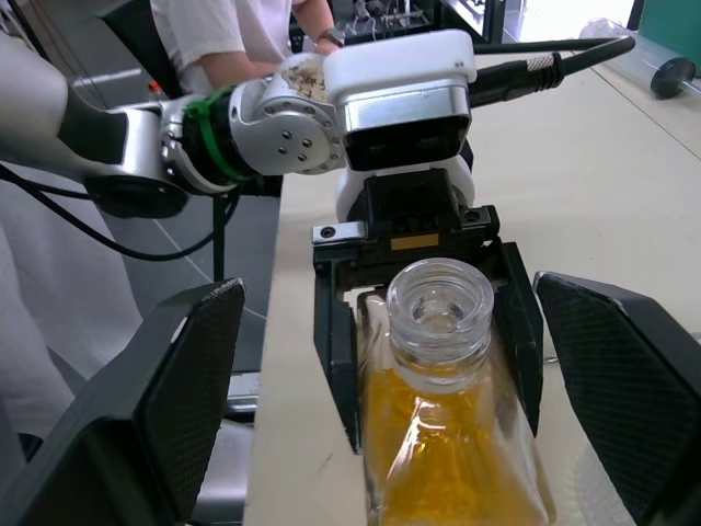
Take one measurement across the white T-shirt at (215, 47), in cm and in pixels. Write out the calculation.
Actual span ≈ 25.6 cm
Opposite edges: (165, 47), (288, 47)
Span in the image = 288 - 165 = 123 px
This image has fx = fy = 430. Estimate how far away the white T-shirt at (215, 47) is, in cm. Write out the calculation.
Distance = focal length * actual span / span in the image = 430 * 25.6 / 123 = 89.5 cm
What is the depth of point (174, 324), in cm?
7.0
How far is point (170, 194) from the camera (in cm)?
29.7
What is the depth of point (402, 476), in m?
0.114
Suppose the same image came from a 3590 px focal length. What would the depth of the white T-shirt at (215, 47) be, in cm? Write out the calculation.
Distance = focal length * actual span / span in the image = 3590 * 25.6 / 123 = 747.2 cm
